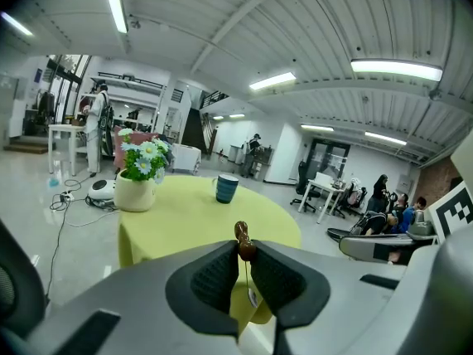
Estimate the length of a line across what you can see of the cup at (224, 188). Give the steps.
Actual size ≈ 7.3 cm
Edges: (216, 186), (235, 191)
Size in pixels = √((235 - 216)² + (191 - 186)²) = 20 px
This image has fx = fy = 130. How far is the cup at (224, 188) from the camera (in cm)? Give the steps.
Depth = focal length · actual size / size in pixels = 130 · 7.3 / 20 = 47.5 cm
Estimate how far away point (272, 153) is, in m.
4.936
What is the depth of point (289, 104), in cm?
405.1
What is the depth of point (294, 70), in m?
2.239
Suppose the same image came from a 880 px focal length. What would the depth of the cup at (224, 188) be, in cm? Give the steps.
Depth = focal length · actual size / size in pixels = 880 · 7.3 / 20 = 321.2 cm
